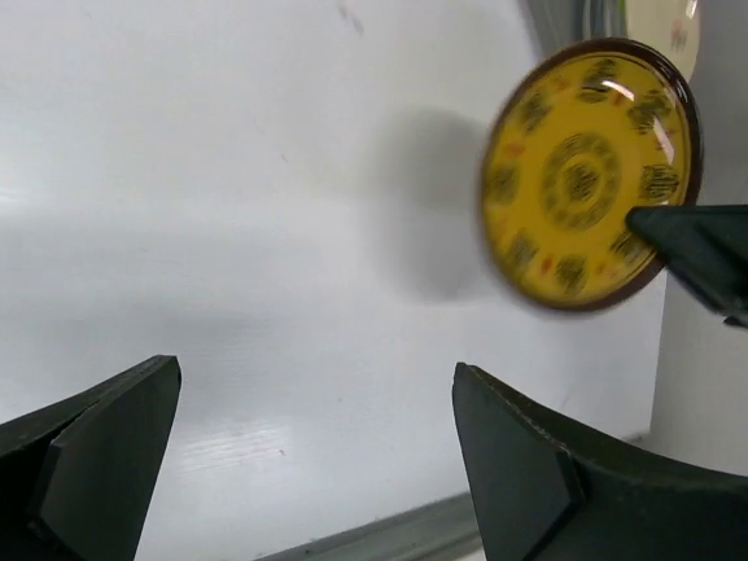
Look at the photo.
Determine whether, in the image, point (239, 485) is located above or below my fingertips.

In the image, point (239, 485) is below the fingertips.

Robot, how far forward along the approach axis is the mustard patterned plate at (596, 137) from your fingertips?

I'd say 174 millimetres.

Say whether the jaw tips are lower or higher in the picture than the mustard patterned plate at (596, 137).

The jaw tips are lower in the picture.

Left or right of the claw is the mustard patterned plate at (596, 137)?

I'm going with right.

